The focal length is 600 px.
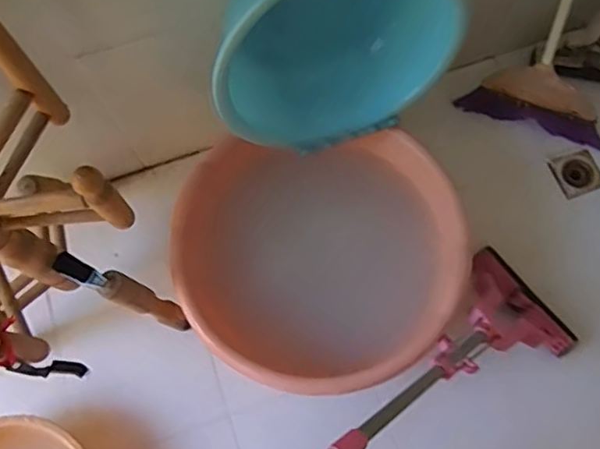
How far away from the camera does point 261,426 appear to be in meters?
1.169

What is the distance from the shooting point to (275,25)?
1.099 m

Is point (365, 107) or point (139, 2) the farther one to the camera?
point (365, 107)

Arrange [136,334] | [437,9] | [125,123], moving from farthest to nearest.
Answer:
[136,334] > [125,123] > [437,9]

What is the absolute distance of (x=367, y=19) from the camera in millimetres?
1132

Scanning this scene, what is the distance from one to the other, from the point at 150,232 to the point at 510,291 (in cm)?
82.2

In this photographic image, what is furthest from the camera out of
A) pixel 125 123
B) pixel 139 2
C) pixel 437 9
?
pixel 125 123

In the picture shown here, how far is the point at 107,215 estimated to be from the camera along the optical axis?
83.5 cm

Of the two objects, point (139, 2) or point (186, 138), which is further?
point (186, 138)

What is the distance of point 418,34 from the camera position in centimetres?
112.4

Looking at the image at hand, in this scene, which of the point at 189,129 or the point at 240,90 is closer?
the point at 240,90

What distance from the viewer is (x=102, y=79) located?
1089 millimetres

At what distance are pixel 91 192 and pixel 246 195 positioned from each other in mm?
489

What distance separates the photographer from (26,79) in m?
0.854

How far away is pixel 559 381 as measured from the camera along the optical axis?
49.17 inches

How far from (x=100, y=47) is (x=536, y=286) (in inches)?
40.76

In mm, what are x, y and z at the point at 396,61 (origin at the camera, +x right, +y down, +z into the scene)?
(189, -321, 1156)

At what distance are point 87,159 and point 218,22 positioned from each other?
1.295ft

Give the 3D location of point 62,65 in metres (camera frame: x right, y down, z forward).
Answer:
(-0.403, -0.270, 1.018)

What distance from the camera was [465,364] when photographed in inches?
41.88

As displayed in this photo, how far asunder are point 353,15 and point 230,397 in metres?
0.817

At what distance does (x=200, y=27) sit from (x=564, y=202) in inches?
36.25

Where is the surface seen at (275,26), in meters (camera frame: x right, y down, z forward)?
(-0.045, -0.369, 1.103)
